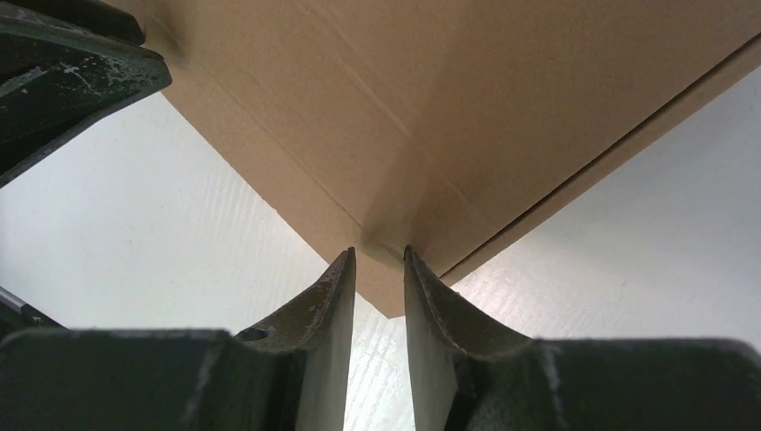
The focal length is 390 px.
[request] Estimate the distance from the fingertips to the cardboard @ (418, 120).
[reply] My estimate: 54 mm.
